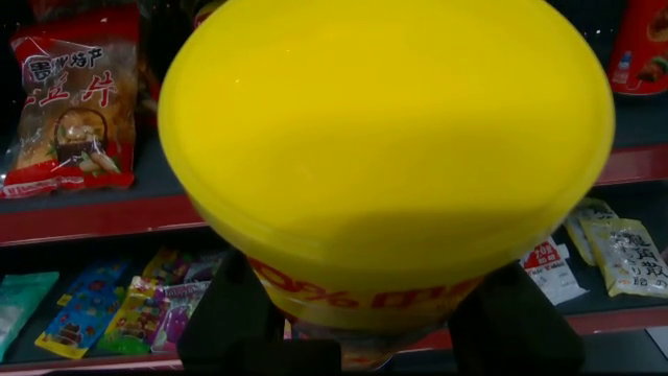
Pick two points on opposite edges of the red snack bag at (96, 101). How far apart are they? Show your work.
True span ~ 13.8 cm
Edges: (26, 100), (135, 103)
Span in the image = sqrt((135 - 26)**2 + (103 - 100)**2) = 109 px
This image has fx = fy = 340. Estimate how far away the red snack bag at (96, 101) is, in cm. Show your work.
Distance from the camera = focal length * true span / span in the image = 340 * 13.8 / 109 = 43.0 cm
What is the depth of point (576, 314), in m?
0.655
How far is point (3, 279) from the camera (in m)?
0.898
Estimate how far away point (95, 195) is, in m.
0.411
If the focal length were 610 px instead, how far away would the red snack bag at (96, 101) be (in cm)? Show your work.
Distance from the camera = focal length * true span / span in the image = 610 * 13.8 / 109 = 77.2 cm
